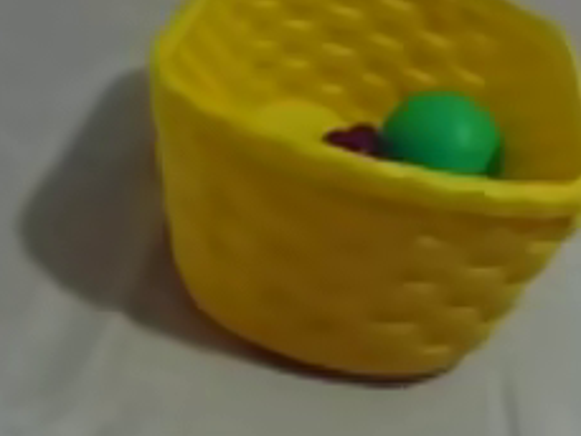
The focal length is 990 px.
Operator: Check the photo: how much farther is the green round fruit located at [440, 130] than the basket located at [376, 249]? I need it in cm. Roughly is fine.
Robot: 11
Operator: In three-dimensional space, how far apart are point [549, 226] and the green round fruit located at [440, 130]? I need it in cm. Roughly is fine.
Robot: 12
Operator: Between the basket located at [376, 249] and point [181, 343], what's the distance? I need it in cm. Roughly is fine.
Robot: 10
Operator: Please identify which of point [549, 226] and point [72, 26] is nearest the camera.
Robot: point [549, 226]
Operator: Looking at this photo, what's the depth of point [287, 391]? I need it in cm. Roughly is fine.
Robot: 40
